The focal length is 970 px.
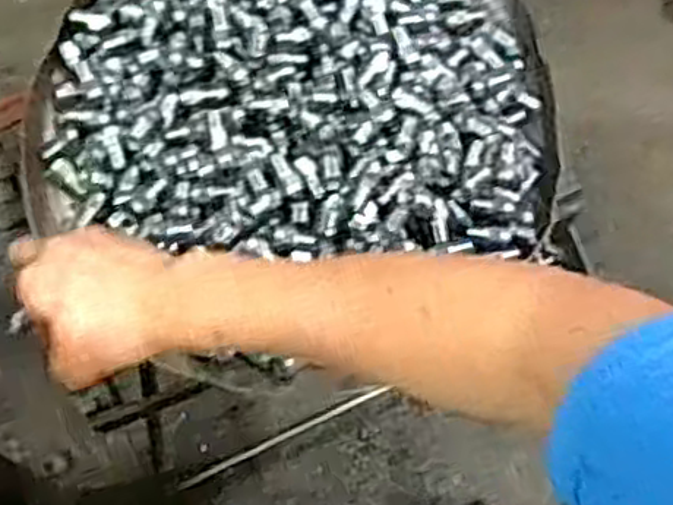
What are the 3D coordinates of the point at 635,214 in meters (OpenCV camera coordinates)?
(0.449, -0.056, 1.462)

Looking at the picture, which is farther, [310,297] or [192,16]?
[192,16]

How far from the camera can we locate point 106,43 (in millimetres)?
714

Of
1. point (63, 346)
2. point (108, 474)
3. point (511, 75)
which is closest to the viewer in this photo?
point (63, 346)

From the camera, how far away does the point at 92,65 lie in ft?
2.332

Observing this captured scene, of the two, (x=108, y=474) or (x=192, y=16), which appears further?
(x=108, y=474)

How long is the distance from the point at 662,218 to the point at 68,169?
103.1 cm

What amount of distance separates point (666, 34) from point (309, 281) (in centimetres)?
133.5

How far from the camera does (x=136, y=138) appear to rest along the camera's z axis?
0.690 meters

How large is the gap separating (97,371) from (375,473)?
84.8cm

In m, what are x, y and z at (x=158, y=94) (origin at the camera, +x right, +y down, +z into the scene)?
(-0.129, -0.114, 0.701)

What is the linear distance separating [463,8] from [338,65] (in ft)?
0.360

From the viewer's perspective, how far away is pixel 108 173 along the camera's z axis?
69.2cm

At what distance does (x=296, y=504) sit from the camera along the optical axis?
1275 millimetres

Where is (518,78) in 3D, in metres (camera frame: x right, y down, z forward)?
(0.137, -0.130, 0.735)

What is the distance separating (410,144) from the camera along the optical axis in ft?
2.161

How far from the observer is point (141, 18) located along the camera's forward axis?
2.340 ft

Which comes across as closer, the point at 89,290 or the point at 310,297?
the point at 310,297

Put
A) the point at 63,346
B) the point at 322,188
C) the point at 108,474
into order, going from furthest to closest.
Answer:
1. the point at 108,474
2. the point at 322,188
3. the point at 63,346

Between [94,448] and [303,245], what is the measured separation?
0.775 meters

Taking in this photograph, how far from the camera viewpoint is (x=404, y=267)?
16.31 inches

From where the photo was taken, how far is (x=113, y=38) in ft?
2.340

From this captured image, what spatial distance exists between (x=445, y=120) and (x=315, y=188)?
0.355ft
